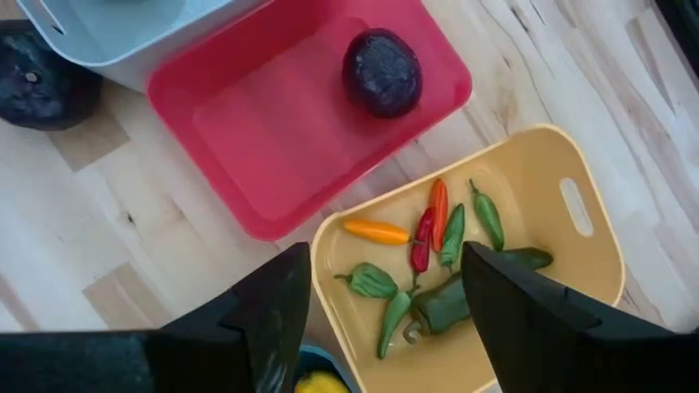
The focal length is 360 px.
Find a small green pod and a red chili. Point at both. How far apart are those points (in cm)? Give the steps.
Small green pod: at (369, 282), depth ≈ 28.1 cm
Red chili: at (423, 233), depth ≈ 29.4 cm
Difference in the image plane ≈ 5.8 cm
Depth difference = 29.4 - 28.1 = 1.3 cm
Total distance = √(difference in the image plane² + depth difference²) = √(5.8² + 1.3²) = 5.9 cm
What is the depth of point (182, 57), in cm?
22.0
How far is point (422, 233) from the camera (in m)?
0.294
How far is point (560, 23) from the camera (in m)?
0.337
